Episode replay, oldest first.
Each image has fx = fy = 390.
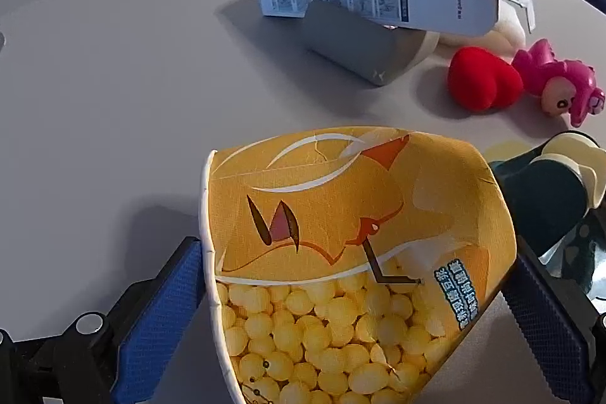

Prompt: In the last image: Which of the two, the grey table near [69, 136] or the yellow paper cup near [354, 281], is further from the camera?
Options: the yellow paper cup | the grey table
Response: the grey table

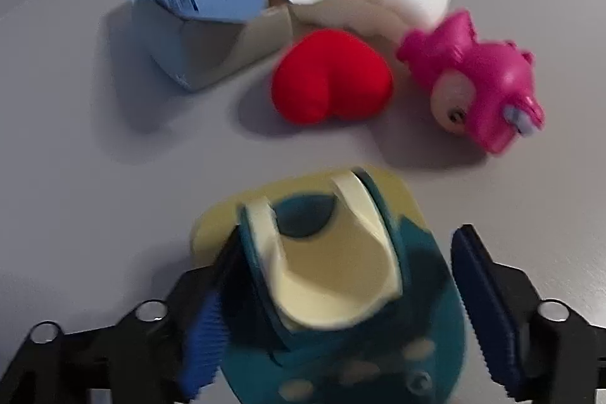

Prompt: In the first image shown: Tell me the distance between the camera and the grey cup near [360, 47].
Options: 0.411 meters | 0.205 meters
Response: 0.205 meters

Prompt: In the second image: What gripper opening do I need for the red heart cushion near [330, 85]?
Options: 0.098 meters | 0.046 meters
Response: 0.046 meters

